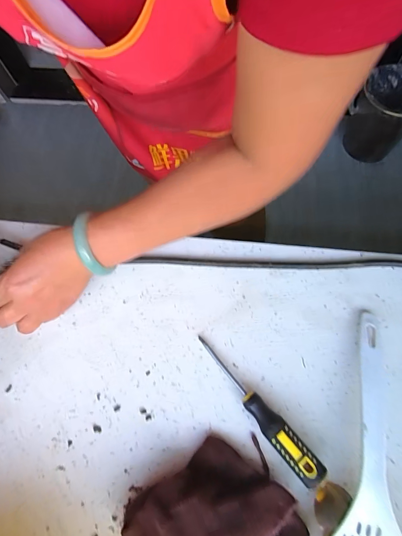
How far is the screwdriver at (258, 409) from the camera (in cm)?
30.1
